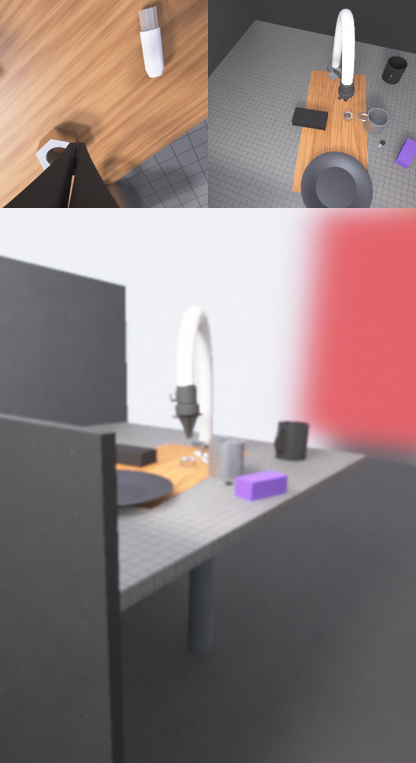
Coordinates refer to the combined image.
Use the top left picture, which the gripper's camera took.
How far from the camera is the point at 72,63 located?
0.508 feet

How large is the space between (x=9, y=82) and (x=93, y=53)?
0.257 ft

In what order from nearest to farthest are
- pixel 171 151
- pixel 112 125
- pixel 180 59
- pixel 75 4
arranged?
pixel 75 4
pixel 180 59
pixel 112 125
pixel 171 151

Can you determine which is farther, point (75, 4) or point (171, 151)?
point (171, 151)

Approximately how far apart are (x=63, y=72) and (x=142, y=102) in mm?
81

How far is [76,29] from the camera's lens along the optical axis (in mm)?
144

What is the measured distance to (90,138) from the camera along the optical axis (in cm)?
19.0

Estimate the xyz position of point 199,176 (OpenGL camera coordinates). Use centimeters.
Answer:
(12.2, -9.3, -23.4)

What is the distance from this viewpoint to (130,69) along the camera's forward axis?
0.535 ft

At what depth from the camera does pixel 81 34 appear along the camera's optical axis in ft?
0.479

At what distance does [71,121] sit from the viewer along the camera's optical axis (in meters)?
0.179

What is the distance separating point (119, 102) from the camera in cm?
17.5

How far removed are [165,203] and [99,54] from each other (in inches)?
8.68

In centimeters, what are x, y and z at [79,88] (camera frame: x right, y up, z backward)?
(-2.3, 1.4, -16.5)

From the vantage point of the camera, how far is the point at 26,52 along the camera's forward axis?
14.7 centimetres

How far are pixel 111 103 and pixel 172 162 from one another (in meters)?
0.112

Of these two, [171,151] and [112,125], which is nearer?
[112,125]
